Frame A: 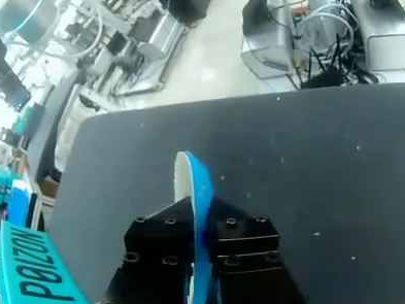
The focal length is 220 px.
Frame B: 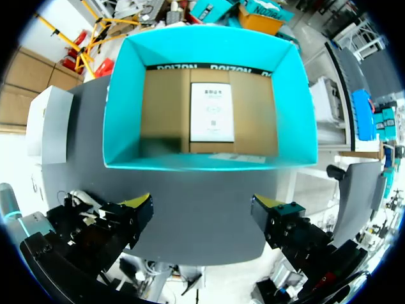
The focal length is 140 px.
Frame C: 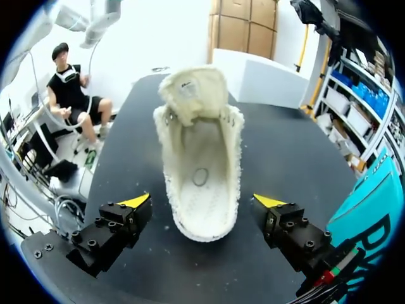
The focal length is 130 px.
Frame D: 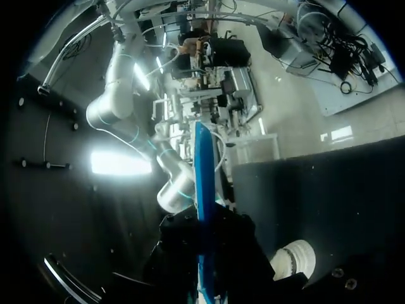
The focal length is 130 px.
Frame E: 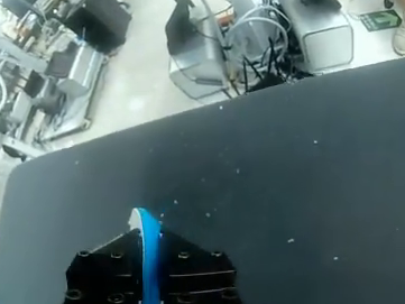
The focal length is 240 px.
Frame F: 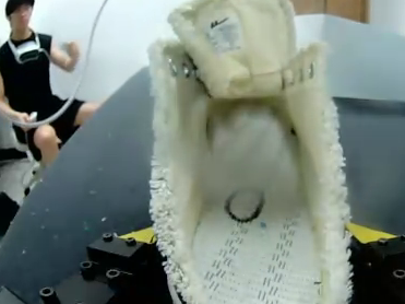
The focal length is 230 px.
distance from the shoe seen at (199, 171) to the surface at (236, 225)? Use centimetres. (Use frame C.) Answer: 9 centimetres
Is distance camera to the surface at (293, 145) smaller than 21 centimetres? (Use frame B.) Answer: no
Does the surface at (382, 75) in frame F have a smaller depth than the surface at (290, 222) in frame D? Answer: no
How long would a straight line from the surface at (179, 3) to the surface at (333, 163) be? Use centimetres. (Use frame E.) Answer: 95 centimetres
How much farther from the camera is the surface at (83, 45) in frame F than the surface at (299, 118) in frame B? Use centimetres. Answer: 120 centimetres
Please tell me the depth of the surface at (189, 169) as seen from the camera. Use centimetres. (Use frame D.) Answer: 44 centimetres
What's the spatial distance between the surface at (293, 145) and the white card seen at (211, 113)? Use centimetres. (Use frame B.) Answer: 23 centimetres
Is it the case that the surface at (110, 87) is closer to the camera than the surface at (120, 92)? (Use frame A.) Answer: no
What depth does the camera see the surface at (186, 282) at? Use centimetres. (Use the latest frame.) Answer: 7 centimetres
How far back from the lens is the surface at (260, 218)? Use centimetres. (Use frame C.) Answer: 8 centimetres
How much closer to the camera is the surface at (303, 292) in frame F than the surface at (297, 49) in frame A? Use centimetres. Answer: 74 centimetres
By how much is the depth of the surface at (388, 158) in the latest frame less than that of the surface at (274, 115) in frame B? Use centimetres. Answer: 17 centimetres
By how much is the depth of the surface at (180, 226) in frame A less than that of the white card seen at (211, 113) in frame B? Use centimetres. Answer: 26 centimetres
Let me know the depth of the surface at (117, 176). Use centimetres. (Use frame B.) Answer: 35 centimetres
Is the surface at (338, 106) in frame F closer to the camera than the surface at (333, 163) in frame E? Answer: no
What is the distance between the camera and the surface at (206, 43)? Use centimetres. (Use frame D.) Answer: 157 centimetres
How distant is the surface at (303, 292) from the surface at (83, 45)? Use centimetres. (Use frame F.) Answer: 187 centimetres
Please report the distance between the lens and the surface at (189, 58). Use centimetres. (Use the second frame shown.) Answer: 29 centimetres
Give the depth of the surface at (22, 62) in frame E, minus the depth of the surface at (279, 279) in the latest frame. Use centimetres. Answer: 139 centimetres
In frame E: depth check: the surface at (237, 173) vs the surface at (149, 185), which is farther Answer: the surface at (149, 185)
